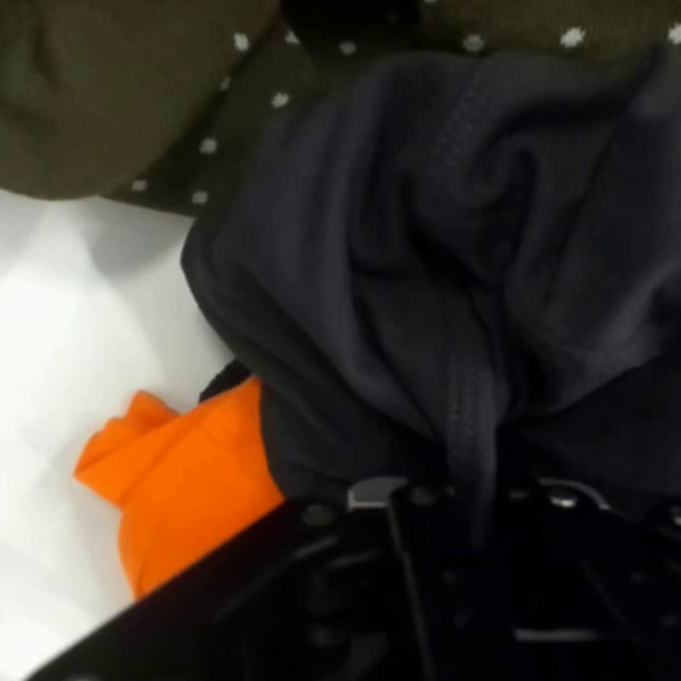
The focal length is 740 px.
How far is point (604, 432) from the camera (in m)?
0.13
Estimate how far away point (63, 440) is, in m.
0.21
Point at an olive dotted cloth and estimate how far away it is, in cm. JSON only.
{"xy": [78, 97], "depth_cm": 14.9}
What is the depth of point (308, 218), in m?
0.14
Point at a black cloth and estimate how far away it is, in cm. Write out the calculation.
Location: (575, 268)
Edges: (558, 473), (602, 65)
Size in pixels = sqrt((602 - 558)^2 + (473 - 65)^2) = 410 px
Actual size ≈ 6.8 cm
Distance from the camera = focal length * actual size / size in pixels = 740 * 6.8 / 410 = 12.3 cm
